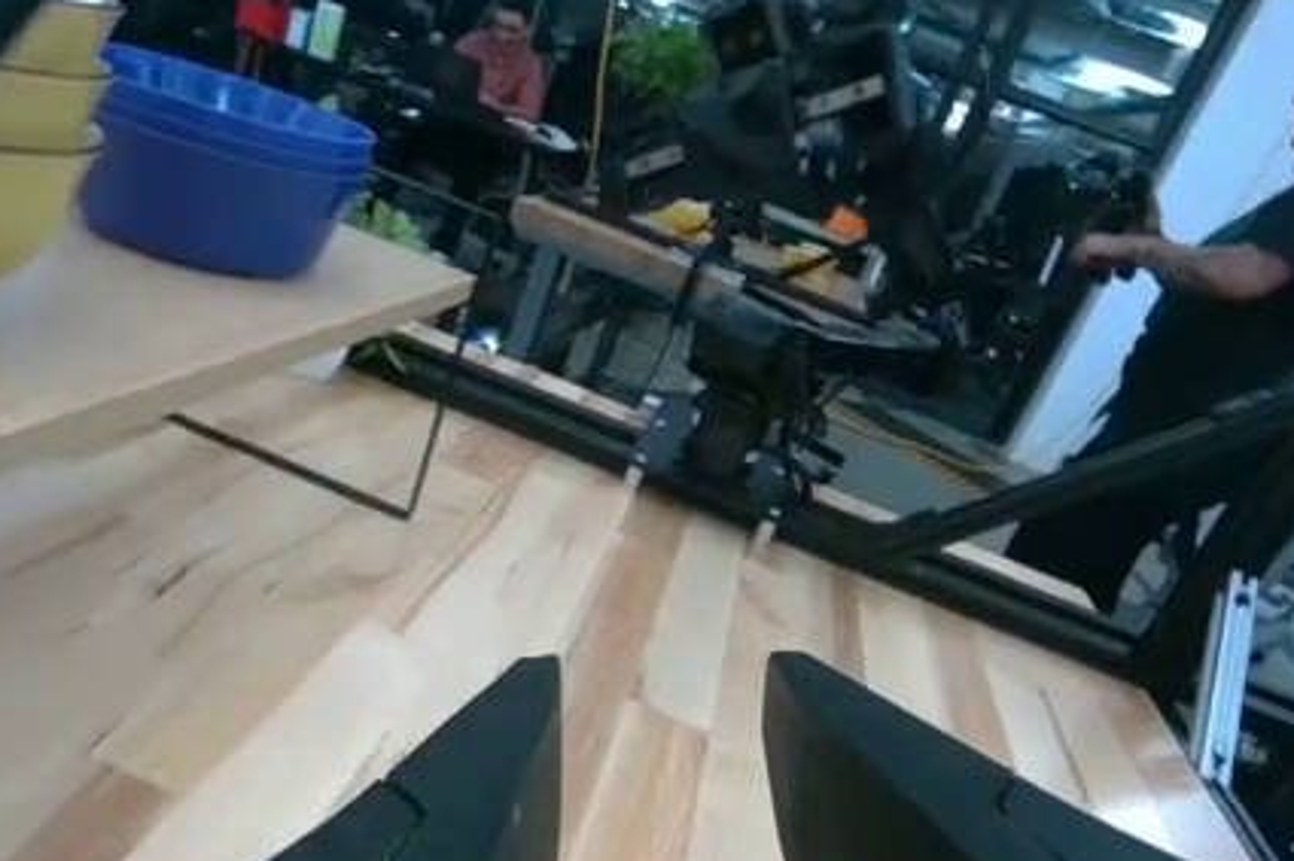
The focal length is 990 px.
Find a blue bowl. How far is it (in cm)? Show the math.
Location: (205, 208)
Opposite edges: (202, 269), (230, 157)
Size in the image = √((230 − 202)² + (269 − 157)²) = 115 px
True size ≈ 4.4 cm
Distance from the camera = focal length × true size / size in the image = 990 × 4.4 / 115 = 37.9 cm
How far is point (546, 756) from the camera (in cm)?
8.5
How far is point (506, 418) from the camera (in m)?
0.799
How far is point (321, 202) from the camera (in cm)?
38.8
